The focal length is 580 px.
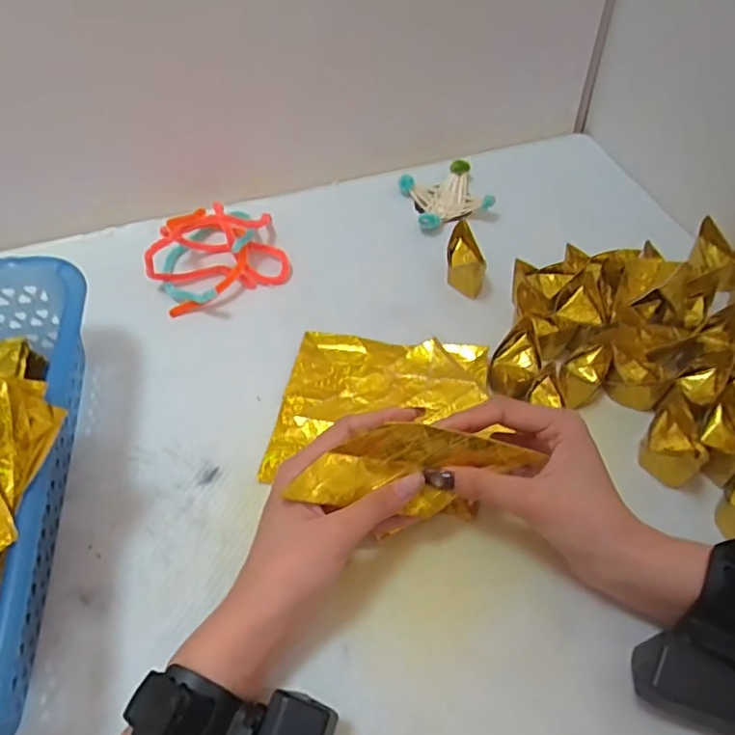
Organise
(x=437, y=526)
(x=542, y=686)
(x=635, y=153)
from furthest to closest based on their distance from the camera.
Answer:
1. (x=635, y=153)
2. (x=437, y=526)
3. (x=542, y=686)

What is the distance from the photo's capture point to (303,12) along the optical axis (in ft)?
1.989

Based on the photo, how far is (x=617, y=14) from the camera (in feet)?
1.845

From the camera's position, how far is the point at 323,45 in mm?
620

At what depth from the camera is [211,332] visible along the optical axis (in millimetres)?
489

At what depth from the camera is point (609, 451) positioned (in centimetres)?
42.8

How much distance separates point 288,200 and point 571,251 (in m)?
0.283

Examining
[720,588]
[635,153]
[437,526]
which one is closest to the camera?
[720,588]

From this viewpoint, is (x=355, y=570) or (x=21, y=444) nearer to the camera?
(x=21, y=444)

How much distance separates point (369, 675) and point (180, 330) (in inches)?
12.07

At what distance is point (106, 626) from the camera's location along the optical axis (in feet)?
1.135

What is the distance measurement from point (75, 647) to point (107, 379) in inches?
7.81

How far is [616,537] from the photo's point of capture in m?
0.313

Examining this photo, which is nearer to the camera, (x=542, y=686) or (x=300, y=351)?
(x=542, y=686)

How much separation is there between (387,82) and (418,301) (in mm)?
281

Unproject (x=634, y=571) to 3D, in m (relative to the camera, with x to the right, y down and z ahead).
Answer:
(0.141, 0.108, 0.306)

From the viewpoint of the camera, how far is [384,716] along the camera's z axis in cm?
31.5

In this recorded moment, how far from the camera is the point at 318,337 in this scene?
47.5 cm

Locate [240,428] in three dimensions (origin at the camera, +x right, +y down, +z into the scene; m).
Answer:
(-0.094, 0.045, 0.429)

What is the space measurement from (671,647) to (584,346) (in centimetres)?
21.0

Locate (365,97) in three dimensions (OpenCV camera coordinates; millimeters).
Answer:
(-3, -299, 642)

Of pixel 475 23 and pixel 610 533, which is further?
pixel 475 23

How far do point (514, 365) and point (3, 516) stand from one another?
0.337 meters
